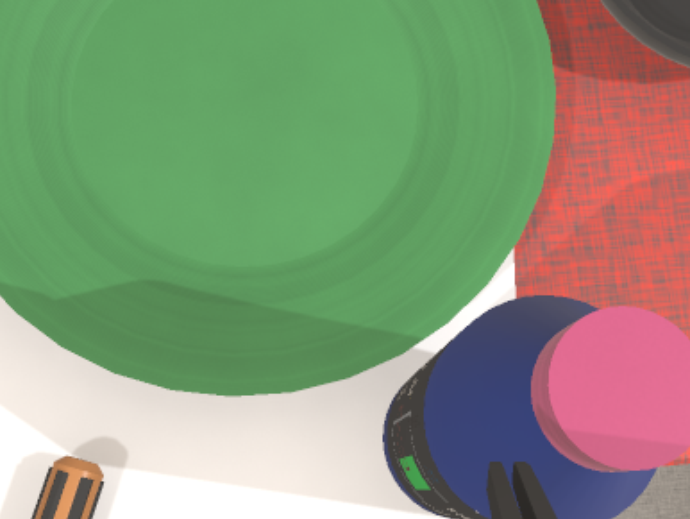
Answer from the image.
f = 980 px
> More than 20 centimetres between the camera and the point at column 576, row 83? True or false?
True.
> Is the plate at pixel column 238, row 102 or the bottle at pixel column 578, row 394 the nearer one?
The bottle.
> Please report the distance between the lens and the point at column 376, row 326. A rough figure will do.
Approximately 34 centimetres.
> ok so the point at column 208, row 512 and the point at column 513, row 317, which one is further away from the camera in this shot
The point at column 208, row 512.
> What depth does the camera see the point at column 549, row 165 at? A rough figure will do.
Approximately 38 centimetres.
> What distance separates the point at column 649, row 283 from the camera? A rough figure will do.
Approximately 37 centimetres.
